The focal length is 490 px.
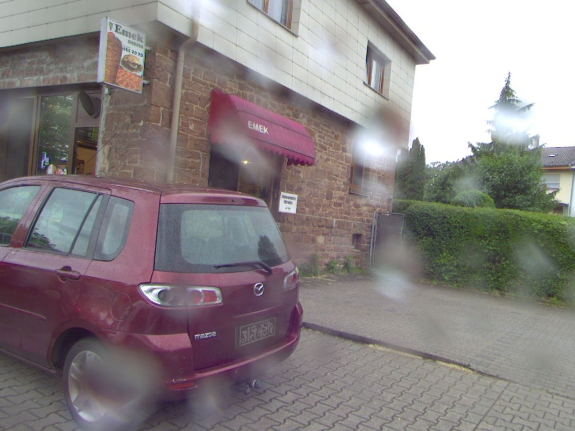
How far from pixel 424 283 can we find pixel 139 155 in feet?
25.6

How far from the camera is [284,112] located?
1047 centimetres

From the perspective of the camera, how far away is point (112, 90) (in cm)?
835

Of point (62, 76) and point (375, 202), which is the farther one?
point (375, 202)

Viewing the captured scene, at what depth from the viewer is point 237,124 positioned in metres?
8.37

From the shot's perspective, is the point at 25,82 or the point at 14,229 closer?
the point at 14,229

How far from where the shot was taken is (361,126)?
42.3ft

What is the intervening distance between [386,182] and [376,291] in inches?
216

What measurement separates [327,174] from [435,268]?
12.4 feet

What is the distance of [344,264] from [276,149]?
482 centimetres

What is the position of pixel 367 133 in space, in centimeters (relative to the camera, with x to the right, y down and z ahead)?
(226, -221, 1359)

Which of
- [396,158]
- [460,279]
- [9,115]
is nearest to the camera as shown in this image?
[9,115]

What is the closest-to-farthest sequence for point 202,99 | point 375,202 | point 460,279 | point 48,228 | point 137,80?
point 48,228 < point 137,80 < point 202,99 < point 460,279 < point 375,202

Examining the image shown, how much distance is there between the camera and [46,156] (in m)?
9.90

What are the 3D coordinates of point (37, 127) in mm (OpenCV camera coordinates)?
(-4686, -1596, 10012)

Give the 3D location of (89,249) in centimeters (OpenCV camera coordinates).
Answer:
(-129, 22, 341)

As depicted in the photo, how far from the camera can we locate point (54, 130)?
34.0 ft

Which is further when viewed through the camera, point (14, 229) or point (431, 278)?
point (431, 278)

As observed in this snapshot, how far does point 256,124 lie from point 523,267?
24.1 ft

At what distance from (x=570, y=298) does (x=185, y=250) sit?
10.6 m

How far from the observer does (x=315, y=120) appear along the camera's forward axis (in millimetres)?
11461

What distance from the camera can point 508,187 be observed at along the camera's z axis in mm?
17529

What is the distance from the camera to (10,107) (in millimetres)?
10623
